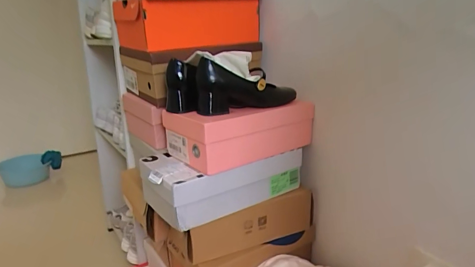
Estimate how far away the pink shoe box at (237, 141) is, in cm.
70.8
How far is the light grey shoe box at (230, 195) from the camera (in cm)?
70.8
